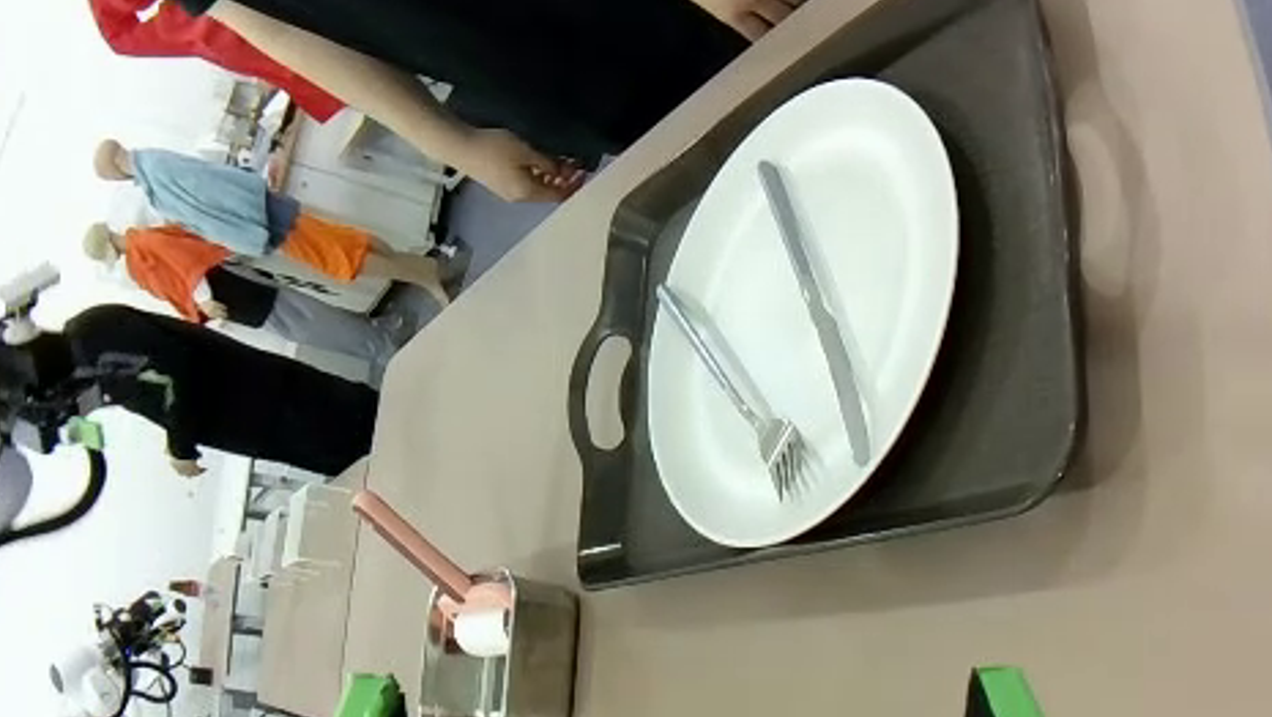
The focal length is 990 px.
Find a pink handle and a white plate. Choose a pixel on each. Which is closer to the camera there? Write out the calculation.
Pink handle: pixel (367, 504), depth ≈ 69.0 cm
White plate: pixel (854, 143), depth ≈ 51.1 cm
Comparison: 51.1 < 69.0
Closer to the camera: white plate
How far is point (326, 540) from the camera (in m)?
2.162
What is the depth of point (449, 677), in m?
0.787
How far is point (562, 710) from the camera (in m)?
0.663
